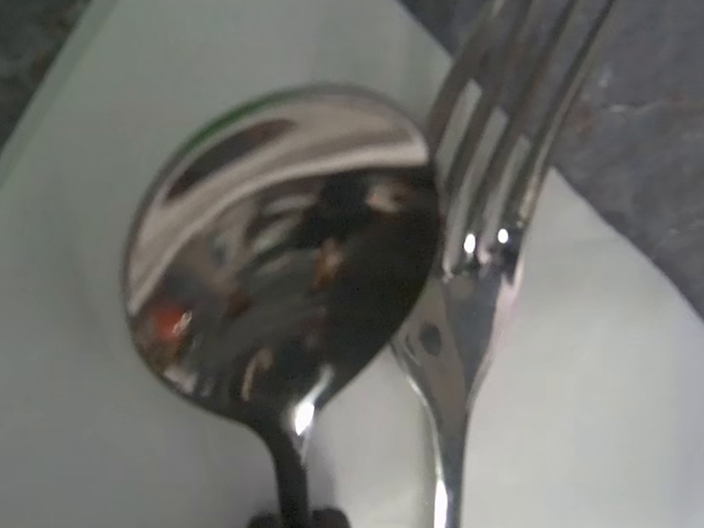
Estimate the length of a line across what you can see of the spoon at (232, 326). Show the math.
Physical size ≈ 3.4 cm
Endpoints: (123, 291), (362, 369)
Size in the image = sqrt((362 - 123)^2 + (369 - 291)^2) = 251 px
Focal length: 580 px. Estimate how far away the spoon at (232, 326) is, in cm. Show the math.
Depth = focal length * physical size / size in the image = 580 * 3.4 / 251 = 7.9 cm
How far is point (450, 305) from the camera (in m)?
0.086
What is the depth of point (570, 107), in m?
0.081
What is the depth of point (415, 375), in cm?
8.9
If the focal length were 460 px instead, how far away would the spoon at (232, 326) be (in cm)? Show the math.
Depth = focal length * physical size / size in the image = 460 * 3.4 / 251 = 6.2 cm
